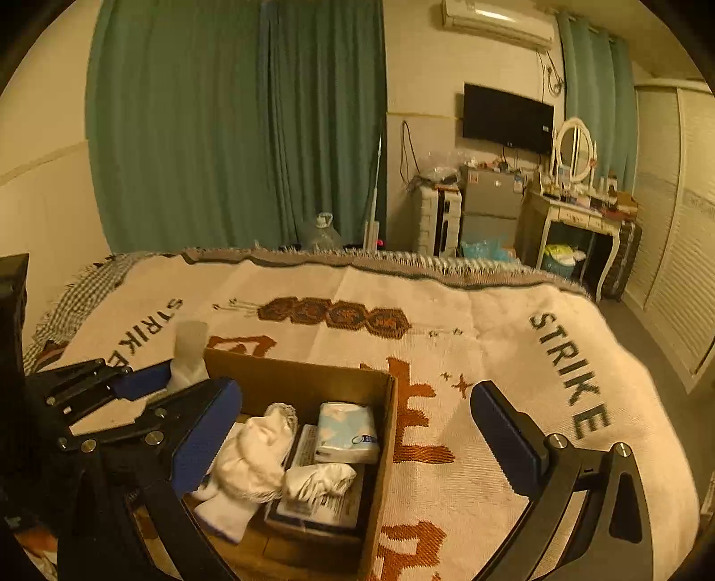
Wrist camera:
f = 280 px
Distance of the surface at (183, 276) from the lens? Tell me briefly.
Looking through the camera, the surface at (183, 276) is about 0.578 m away.

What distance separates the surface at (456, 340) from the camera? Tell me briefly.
The surface at (456, 340) appears at a camera distance of 0.394 m.

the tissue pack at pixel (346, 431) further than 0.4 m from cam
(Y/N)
N

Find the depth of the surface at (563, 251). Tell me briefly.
The surface at (563, 251) has a depth from the camera of 1.560 m.

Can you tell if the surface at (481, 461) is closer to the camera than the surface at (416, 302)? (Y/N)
Y

